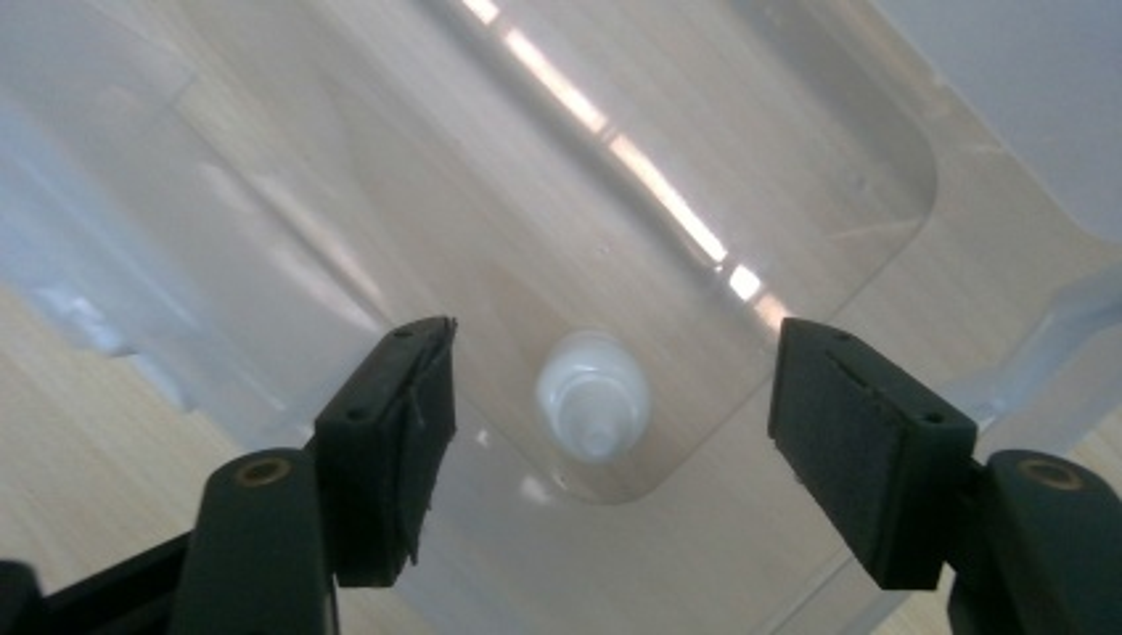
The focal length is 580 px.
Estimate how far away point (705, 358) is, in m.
0.21
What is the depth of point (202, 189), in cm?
19.7
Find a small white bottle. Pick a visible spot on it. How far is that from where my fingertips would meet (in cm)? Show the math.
Where the fingertips would meet: pixel (605, 350), depth ≈ 11.2 cm
Small white bottle: pixel (594, 390), depth ≈ 20.6 cm
Forward = object depth − fingertip depth = 20.6 − 11.2 = 9.4 cm
Right of the fingertips ≈ 0.3 cm
Down from the fingertips ≈ 2.0 cm
Total distance = √(forward² + right² + down²) = √(9.4² + 0.3² + 2.0²) = 9.6 cm
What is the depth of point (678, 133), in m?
0.20
